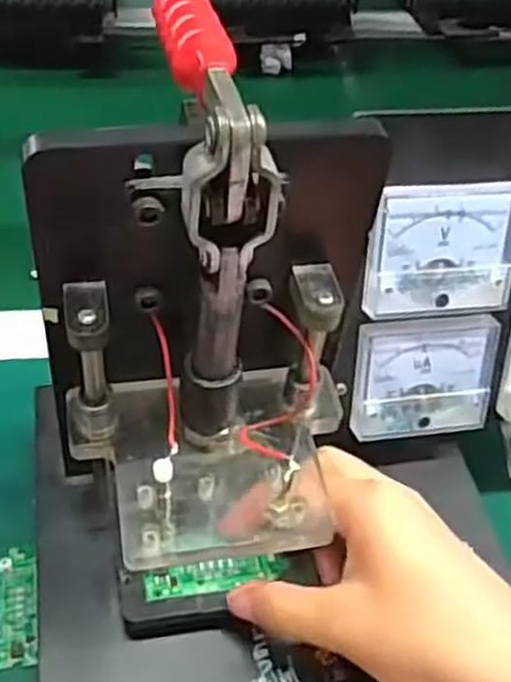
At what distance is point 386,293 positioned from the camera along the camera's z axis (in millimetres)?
336

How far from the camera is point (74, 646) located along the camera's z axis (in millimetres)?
321

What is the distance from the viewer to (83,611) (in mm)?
330

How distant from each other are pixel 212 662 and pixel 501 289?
20.3 centimetres

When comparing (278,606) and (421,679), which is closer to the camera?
(421,679)

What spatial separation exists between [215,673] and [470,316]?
19.2 centimetres

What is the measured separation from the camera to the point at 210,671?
32.0cm

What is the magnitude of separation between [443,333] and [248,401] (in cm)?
9.9

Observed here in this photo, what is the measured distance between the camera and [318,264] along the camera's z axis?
0.298m

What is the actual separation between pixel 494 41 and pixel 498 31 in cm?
1.4

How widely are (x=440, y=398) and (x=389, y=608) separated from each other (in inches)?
4.88

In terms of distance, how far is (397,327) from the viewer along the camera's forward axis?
350 mm

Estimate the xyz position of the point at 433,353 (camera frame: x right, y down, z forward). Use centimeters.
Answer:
(8.3, 0.5, 36.6)

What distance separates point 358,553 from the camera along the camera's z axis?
291mm

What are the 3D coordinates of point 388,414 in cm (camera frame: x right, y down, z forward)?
(6.2, 3.4, 36.7)

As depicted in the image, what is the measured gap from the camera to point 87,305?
0.270 meters

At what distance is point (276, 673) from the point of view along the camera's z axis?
0.323 metres

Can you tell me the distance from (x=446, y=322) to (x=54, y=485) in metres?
0.200

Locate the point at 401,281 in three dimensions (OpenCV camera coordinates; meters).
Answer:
(0.063, -0.026, 0.337)
